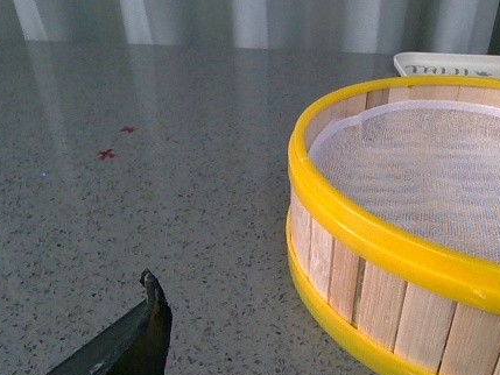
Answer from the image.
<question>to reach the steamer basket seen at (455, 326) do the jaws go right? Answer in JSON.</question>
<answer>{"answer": true}</answer>
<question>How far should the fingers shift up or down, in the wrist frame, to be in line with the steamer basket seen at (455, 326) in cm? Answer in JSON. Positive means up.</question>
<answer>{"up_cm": -4.5}</answer>
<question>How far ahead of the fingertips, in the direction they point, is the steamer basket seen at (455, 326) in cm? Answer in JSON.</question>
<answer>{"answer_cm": 4.1}</answer>
